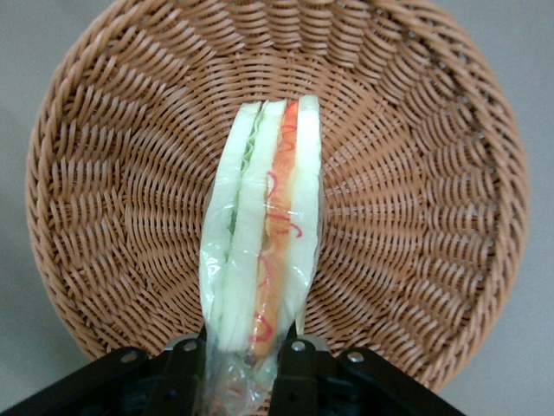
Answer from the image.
In three-dimensional space, how far apart are pixel (512, 114) and the sandwich near (260, 260)? Answer in a sentence.
=> My estimate is 14.9 cm.
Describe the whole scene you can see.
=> A round, brown woven basket sits on a plain grey surface and is seen from above. A sandwich in clear plastic, with green and orange-red fillings between white bread, is in the middle of the view. Two black gripper fingers reach in from the bottom edge, on either side of the wrapper's lower end.
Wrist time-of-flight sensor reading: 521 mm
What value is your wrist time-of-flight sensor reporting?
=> 521 mm
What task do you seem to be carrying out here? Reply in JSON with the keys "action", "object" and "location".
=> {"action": "picking up or placing", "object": "wrapped sandwich", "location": "round wicker basket"}
How far from the camera would you say pixel (445, 364) is? Tell me briefly.
=> Somewhere near 19.6 cm.
how far away is the sandwich near (260, 260) from the camera in this shot
Tell me briefly.
=> Close to 14.0 cm.
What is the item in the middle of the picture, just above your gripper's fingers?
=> A sandwich in clear plastic wrap
Q: distance between pixel (200, 126) and pixel (329, 104)? Tell me briefly.
=> Looks like 8.8 cm.
